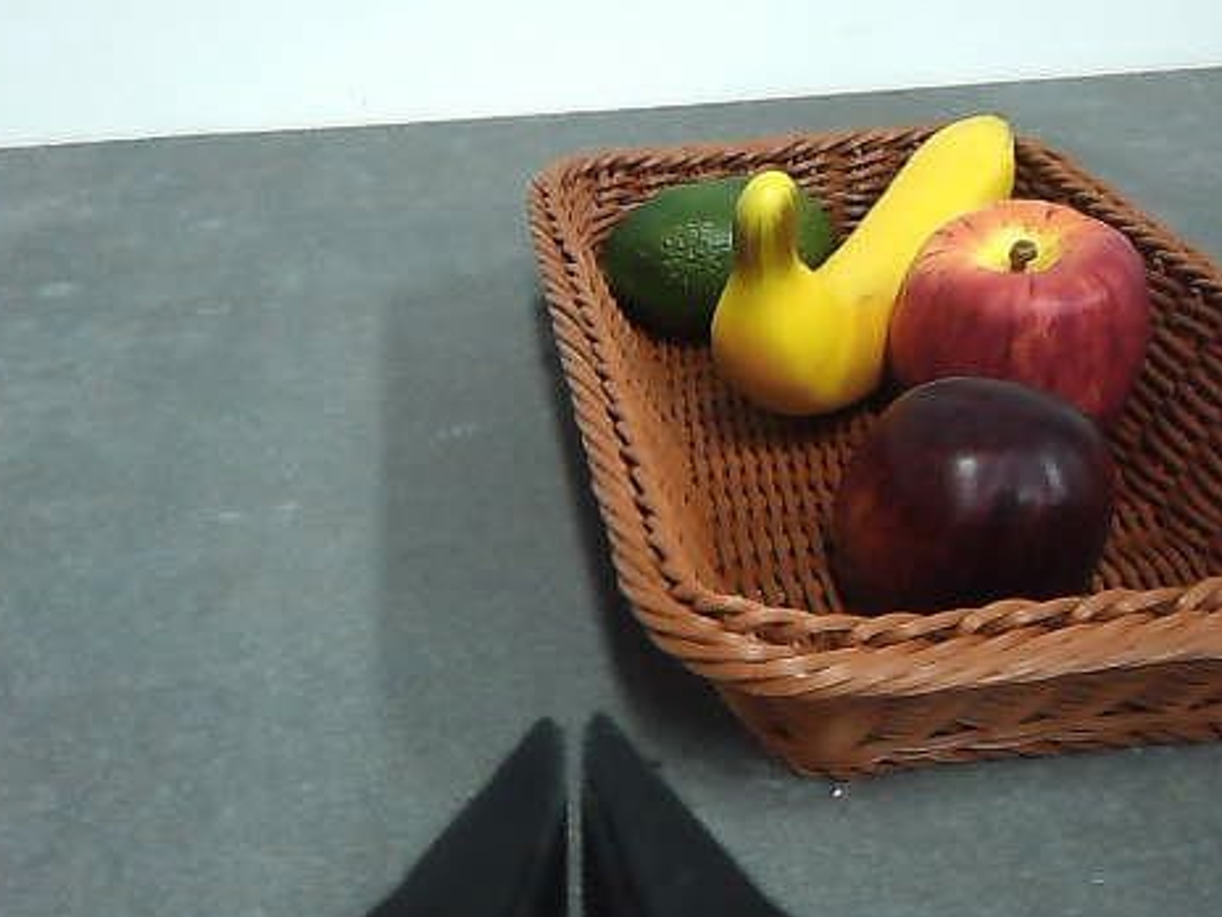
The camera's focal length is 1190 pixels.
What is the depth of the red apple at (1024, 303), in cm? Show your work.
Real size ≈ 6.6 cm
Edge pixels: (907, 279), (1149, 329)
Size in pixels = √((1149 - 907)² + (329 - 279)²) = 247 px
Depth = focal length · real size / size in pixels = 1190 · 6.6 / 247 = 31.8 cm
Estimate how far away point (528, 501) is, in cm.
37.2
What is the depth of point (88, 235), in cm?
57.2
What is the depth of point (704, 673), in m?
0.223
